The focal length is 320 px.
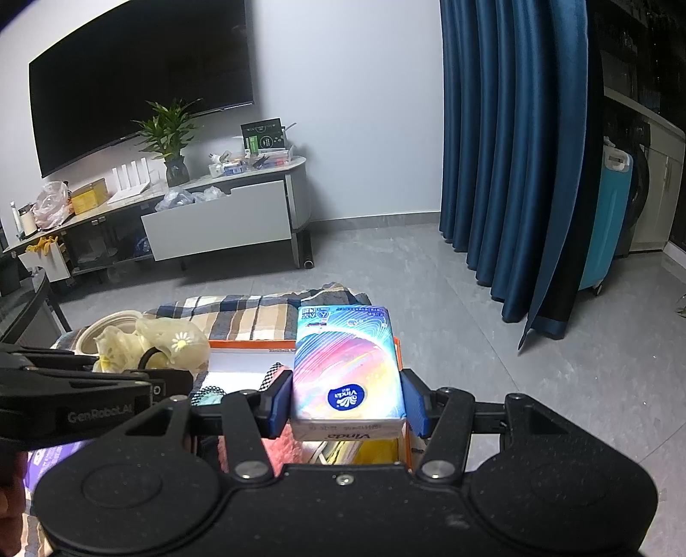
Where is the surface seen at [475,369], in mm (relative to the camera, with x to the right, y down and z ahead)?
(354, 189, 811)

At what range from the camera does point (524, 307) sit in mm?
909

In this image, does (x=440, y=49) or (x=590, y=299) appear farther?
(x=440, y=49)

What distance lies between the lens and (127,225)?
114.8 cm

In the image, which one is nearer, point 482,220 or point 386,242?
point 482,220

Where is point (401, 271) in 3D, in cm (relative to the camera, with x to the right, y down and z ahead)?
(22.1, -11.4, 125.9)

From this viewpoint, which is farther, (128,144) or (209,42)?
(128,144)

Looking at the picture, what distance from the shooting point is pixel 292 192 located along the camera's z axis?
1099 millimetres

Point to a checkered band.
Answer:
(270,372)

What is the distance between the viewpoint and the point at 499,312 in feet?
3.256

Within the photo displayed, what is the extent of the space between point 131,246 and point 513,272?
151.6cm

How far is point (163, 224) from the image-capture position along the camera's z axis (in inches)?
40.46

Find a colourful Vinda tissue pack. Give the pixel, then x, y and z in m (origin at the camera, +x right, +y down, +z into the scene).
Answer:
[347,364], at (0.001, 0.027, 0.133)

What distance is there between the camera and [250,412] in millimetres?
84

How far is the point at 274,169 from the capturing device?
42.96 inches

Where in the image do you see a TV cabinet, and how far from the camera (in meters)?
(215, 218), 1.056 meters

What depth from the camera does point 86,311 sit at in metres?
1.178

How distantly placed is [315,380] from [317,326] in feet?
0.102

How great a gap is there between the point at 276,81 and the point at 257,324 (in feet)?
4.169

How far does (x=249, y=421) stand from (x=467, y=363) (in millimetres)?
848
